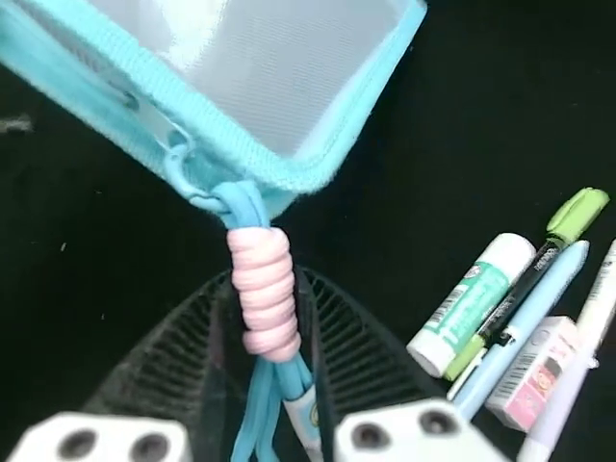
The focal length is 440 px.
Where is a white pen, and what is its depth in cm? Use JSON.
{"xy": [595, 318], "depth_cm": 22.8}
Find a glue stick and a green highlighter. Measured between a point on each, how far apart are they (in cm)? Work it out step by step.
Glue stick: pixel (448, 331), depth ≈ 20.7 cm
Green highlighter: pixel (578, 212), depth ≈ 23.9 cm
Offset across the image ≈ 10.0 cm
Depth offset = 23.9 - 20.7 = 3.2 cm
Distance = √(offset across the image² + depth offset²) = √(10.0² + 3.2²) = 10.5 cm
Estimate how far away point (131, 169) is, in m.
0.217
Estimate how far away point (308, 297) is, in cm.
11.8
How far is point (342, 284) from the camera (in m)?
0.217
